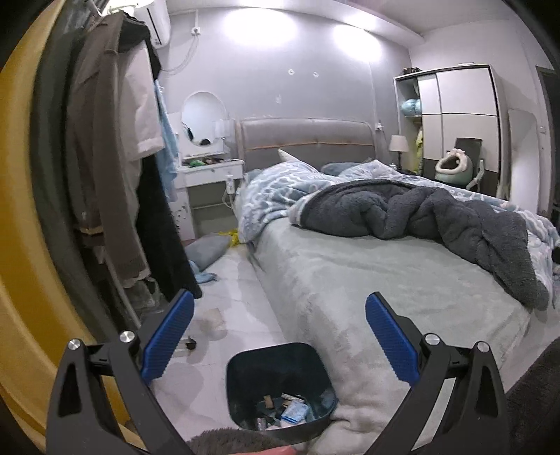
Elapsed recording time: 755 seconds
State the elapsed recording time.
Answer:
755 seconds
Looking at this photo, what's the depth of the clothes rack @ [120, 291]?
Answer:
Around 23.6 inches
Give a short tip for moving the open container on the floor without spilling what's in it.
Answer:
Grip it firmly by the rim and keep it upright as you lift.
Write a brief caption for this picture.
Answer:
Gripper's view of a lived-in bedroom
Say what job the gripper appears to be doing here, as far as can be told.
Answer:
It seems to be tidying the bedroom, perhaps dealing with the bin by the bed, though nothing is being held yet.
